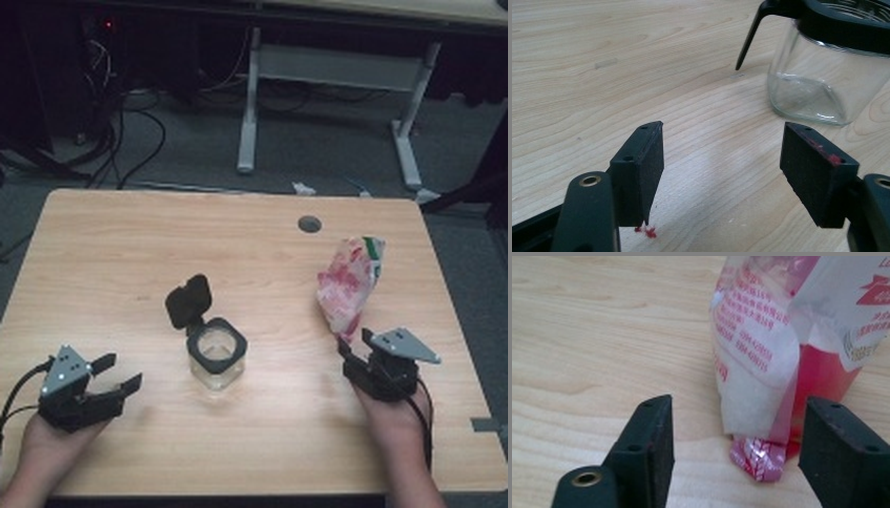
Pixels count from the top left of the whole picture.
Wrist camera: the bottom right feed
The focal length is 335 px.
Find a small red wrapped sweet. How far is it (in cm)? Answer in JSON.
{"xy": [758, 458], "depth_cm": 15.8}
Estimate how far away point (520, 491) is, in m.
0.155
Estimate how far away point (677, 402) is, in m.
0.195
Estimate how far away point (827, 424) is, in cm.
8.7
